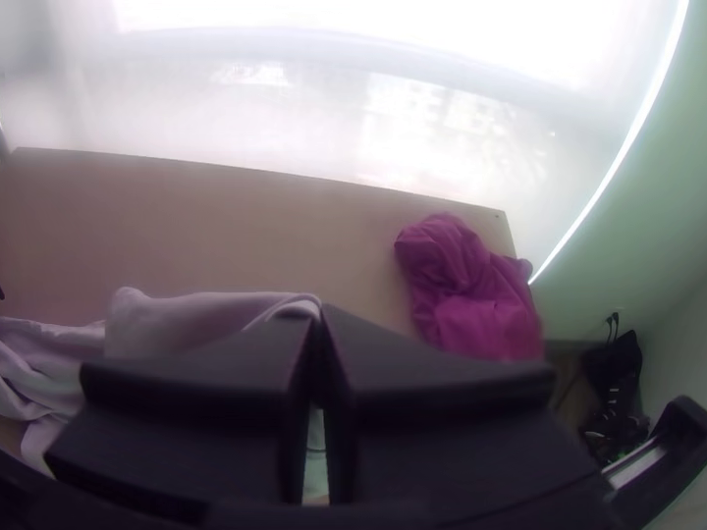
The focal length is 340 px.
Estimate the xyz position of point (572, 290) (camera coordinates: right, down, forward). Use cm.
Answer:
(74.2, 10.6, 96.4)

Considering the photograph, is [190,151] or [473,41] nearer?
[473,41]

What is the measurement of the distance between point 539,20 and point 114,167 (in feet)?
2.760

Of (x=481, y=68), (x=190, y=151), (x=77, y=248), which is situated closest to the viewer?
(x=77, y=248)

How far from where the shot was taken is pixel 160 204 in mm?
483

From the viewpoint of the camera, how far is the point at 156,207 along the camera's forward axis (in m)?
0.478

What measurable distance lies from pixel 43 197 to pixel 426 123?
80.1cm

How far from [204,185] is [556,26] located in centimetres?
68.6

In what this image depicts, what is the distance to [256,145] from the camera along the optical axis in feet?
2.340

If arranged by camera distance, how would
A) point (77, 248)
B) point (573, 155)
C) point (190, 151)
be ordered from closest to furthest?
point (77, 248) → point (573, 155) → point (190, 151)

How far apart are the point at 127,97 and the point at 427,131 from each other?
72.0 cm

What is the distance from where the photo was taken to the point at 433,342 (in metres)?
0.388

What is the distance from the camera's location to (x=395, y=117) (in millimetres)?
620

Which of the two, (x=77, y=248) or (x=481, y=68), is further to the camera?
(x=481, y=68)

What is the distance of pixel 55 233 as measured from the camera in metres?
0.411

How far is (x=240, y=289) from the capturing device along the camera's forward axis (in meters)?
0.420

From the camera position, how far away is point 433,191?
0.759m

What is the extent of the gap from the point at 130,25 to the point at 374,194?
2.093 ft

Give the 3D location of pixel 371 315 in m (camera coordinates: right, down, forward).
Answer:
(0.023, 0.064, 0.425)

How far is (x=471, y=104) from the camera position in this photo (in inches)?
22.35

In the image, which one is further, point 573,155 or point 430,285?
point 573,155

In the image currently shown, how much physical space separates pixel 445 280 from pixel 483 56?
402 millimetres

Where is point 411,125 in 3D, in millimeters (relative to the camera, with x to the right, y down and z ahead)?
(122, -276, 629)
